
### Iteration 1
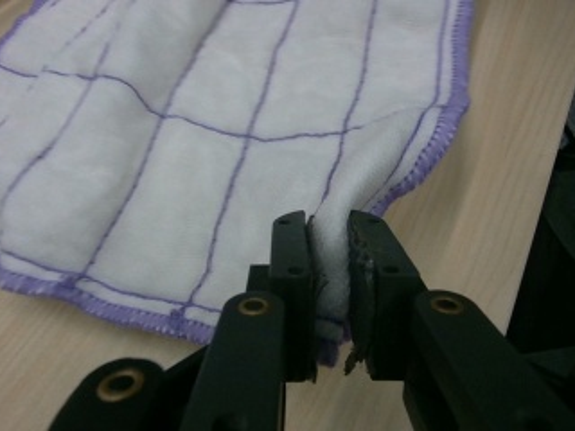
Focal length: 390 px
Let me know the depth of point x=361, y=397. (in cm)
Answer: The depth is 11.8 centimeters.

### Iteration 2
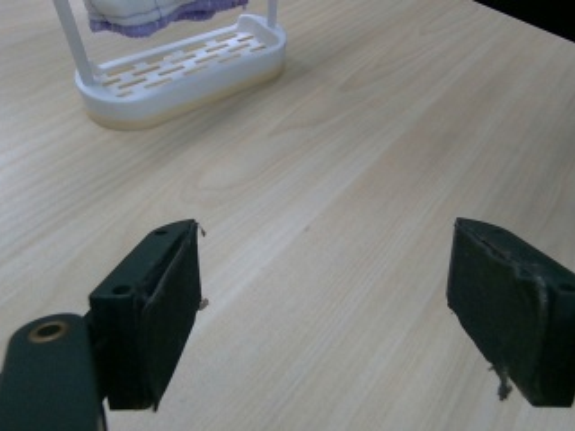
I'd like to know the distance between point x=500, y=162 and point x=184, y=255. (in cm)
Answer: Approximately 28.2 centimeters.
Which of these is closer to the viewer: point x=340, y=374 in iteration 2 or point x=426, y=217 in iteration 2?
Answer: The closer one is point x=340, y=374 in iteration 2.
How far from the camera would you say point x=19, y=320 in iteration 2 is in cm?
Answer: Point x=19, y=320 in iteration 2 sits about 18.5 centimeters away.
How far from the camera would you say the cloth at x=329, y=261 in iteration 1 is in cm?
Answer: Maybe 9.8 centimeters.
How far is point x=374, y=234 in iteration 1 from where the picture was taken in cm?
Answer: About 9.0 centimeters.
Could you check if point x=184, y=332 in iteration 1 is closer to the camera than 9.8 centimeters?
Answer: No
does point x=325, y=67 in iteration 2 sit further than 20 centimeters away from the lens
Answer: Yes
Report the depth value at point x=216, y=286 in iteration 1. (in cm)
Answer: 13.9 centimeters or so.
